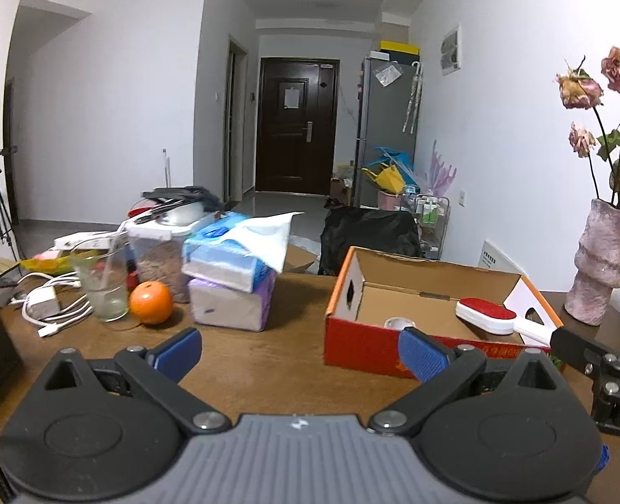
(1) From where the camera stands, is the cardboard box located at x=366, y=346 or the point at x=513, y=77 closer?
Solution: The cardboard box located at x=366, y=346, I think.
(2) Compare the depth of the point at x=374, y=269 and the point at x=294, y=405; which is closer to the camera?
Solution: the point at x=294, y=405
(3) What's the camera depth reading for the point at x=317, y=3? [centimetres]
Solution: That's 296 cm.
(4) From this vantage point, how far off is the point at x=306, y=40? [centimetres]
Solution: The camera is 376 cm from the point at x=306, y=40.
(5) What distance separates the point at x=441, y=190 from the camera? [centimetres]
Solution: It's 204 cm away.
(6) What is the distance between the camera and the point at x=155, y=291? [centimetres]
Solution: About 38 cm from the camera.
